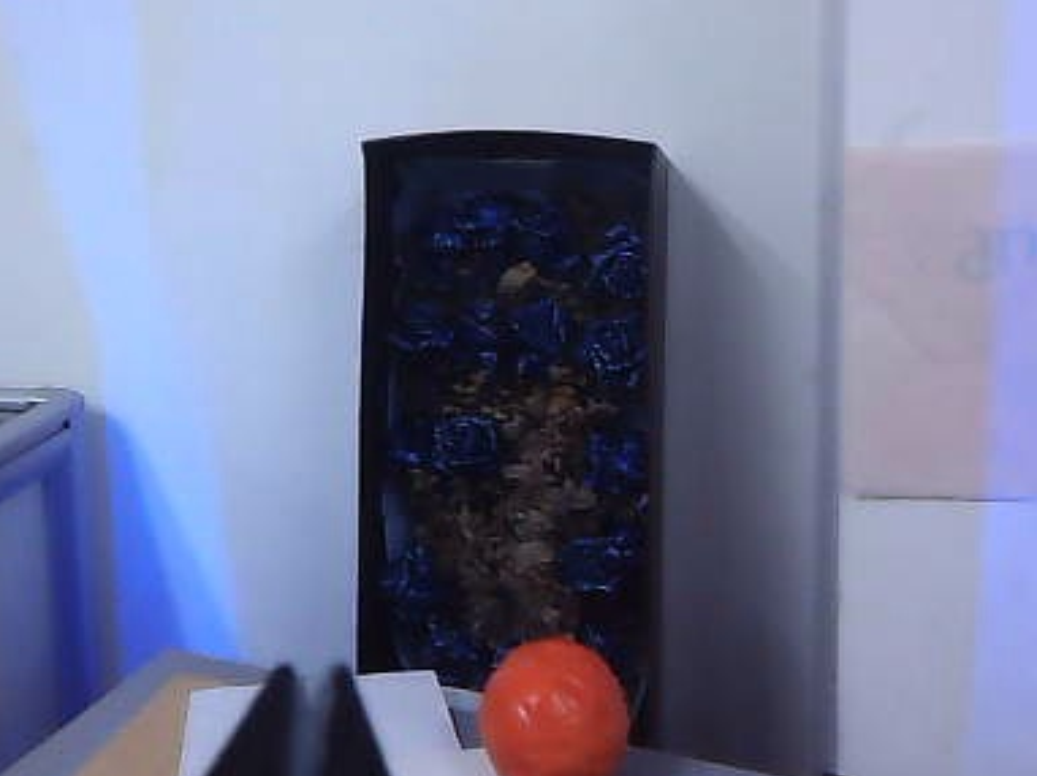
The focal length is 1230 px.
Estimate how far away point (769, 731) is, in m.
0.974
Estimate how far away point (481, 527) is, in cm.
88.1
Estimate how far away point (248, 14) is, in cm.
101.9
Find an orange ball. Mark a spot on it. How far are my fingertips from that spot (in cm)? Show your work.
Where the fingertips would meet: pixel (310, 687), depth ~ 9.6 cm
Orange ball: pixel (552, 698), depth ~ 61.3 cm
Forward = object depth - fingertip depth = 61.3 - 9.6 = 51.7 cm
Right of the fingertips ~ 7.2 cm
Down from the fingertips ~ 20.6 cm
Straight-line distance = sqrt(forward**2 + right**2 + down**2) = sqrt(51.7**2 + 7.2**2 + 20.6**2) = 56.1 cm
